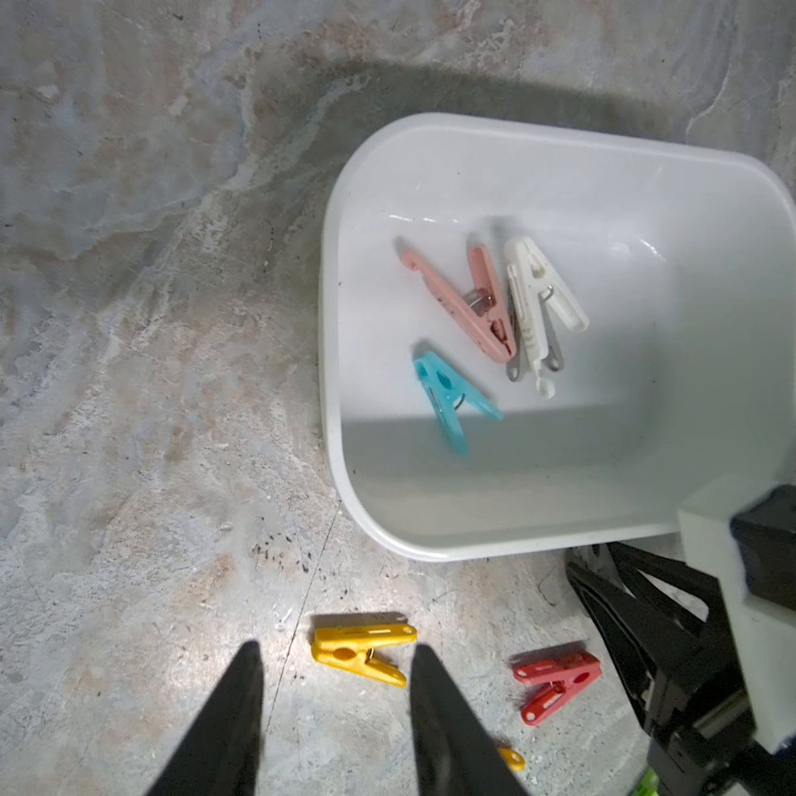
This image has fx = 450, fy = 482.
**If only the left half of the picture were kept, would the white clothespin @ (528, 290) be cropped out?**
Yes

**Suppose someone nudged the teal clothespin @ (442, 389) farther from the gripper. In the camera's view, would it shift right or left?**
Right

**With a left-right mirroring error, which side of the gripper would the white clothespin @ (528, 290) show up on in the camera image, left or right?**
Left

